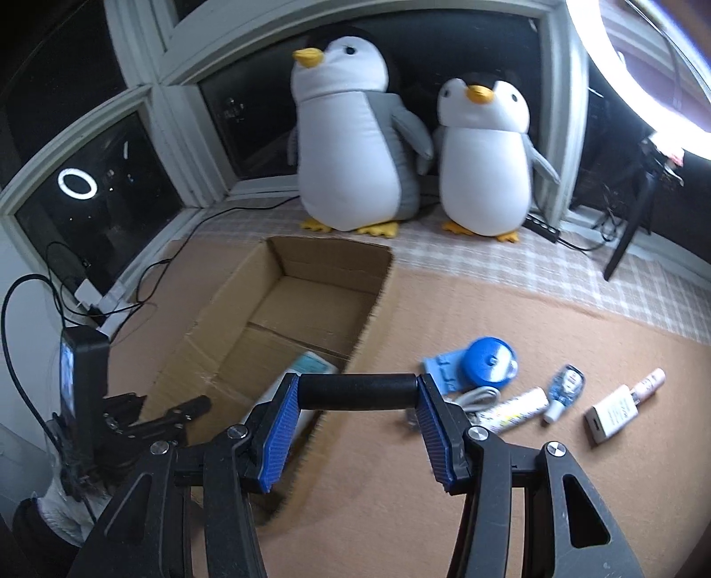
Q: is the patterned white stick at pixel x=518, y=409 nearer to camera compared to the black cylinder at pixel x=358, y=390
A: no
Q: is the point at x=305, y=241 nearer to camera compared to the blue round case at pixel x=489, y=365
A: no
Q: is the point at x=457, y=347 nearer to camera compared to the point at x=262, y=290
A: yes
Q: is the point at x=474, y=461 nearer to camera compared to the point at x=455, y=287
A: yes
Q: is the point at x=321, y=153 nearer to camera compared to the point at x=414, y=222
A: yes
